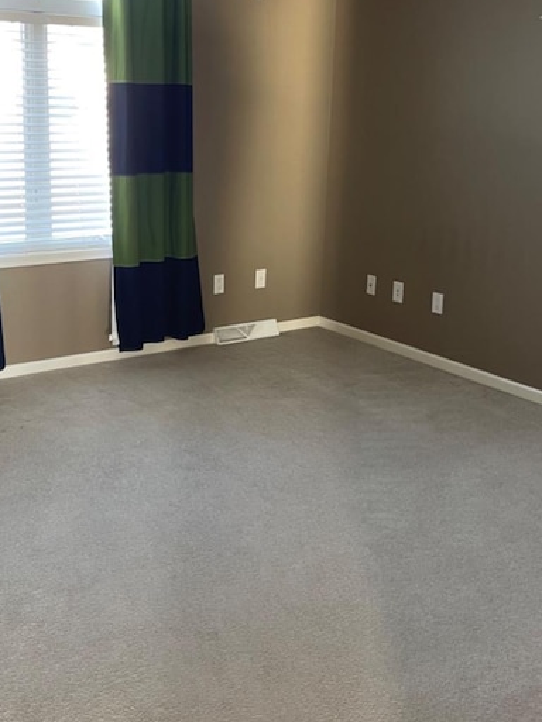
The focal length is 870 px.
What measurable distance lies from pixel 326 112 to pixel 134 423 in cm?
246

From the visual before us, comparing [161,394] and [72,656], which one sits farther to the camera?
[161,394]

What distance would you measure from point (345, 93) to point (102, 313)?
1.98 m

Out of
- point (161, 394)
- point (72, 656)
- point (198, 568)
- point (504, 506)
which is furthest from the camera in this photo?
point (161, 394)

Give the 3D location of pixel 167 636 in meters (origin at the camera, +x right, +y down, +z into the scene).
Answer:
(-0.29, 0.76, 2.48)

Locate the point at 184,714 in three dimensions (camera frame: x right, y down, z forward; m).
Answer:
(-0.21, 0.85, 2.19)

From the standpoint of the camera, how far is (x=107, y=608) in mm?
2593

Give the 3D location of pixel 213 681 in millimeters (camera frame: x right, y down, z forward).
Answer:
(-148, 817, 2311)

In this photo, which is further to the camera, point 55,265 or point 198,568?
point 55,265

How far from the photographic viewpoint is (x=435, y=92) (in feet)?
15.2

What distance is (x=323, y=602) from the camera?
105 inches

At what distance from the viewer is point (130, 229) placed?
14.9 ft

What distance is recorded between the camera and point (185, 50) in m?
4.49

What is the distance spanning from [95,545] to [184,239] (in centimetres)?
224

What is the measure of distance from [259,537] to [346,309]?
2691 millimetres

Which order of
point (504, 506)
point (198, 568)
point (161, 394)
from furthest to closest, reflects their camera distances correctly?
point (161, 394) > point (504, 506) > point (198, 568)

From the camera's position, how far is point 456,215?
15.2 feet

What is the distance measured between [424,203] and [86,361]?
6.71ft

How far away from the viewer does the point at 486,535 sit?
122 inches

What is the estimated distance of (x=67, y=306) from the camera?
181 inches

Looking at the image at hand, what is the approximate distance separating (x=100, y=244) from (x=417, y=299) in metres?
1.80

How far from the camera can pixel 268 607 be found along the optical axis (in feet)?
8.65

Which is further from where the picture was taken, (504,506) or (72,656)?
(504,506)
